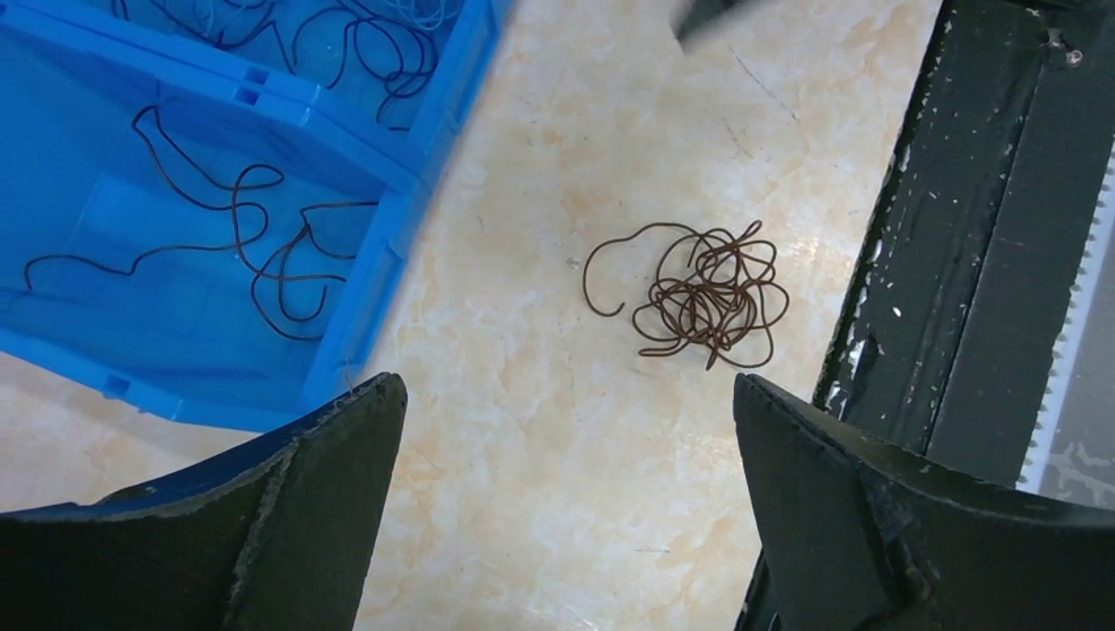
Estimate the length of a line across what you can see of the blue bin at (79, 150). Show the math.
Actual span ≈ 15.2 cm
Opposite edges: (117, 397), (222, 76)
Span in pixels = √((222 − 117)² + (397 − 76)²) = 338 px
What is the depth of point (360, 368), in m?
0.329
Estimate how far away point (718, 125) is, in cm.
36.5
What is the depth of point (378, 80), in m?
0.374
